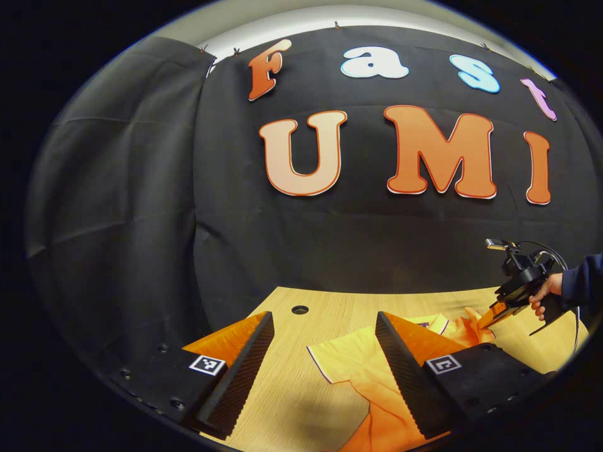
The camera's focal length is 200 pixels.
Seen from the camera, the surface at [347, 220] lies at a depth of 25.5 in.
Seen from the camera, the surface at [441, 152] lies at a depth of 18.7 in.
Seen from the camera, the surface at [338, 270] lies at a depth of 27.3 in.
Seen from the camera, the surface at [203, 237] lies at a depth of 28.1 in.
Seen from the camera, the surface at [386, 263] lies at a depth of 24.9 in.
